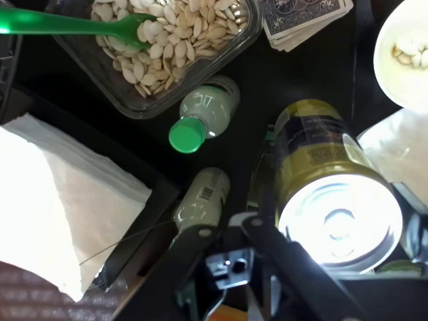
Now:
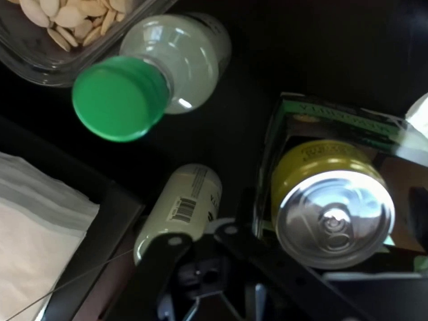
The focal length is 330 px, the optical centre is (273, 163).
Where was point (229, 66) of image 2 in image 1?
[238, 106]
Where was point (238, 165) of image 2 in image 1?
[241, 170]
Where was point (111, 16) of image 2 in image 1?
[171, 79]
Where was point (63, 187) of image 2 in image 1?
[131, 177]
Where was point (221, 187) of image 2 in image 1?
[229, 183]
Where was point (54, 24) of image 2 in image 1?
[139, 82]
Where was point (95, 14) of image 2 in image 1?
[163, 78]
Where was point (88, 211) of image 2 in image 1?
[145, 193]
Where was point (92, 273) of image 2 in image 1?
[141, 236]
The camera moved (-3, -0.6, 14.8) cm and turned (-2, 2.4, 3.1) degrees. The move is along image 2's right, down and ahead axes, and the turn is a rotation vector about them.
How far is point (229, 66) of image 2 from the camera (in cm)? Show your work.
In image 1: (238, 106)
Lens distortion: small
Without the rotation = (238, 106) rotated by (2, -2.4, -3.1) degrees = (220, 96)
Parallax in y = 96 - 66 = 30 px
Pixels from centre = 96 - 163 = -67 px
Depth = (focal length * move down - pixels from centre * move ahead) / parallax = (330 * (-0.6) - (-67) * 14.8) / 30 = (-198 - (-991.6)) / 30 = 793.6 / 30 = 26.5 cm
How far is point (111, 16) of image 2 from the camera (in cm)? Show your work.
In image 1: (171, 79)
Lens distortion: small
Without the rotation = (171, 79) rotated by (2, -2.4, -3.1) degrees = (150, 71)
Parallax in y = 71 - 16 = 55 px
Pixels from centre = 71 - 163 = -92 px
Depth = (focal length * move down - pixels from centre * move ahead) / parallax = (330 * (-0.6) - (-92) * 14.8) / 55 = (-198 - (-1361.6)) / 55 = 1163.6 / 55 = 21.2 cm
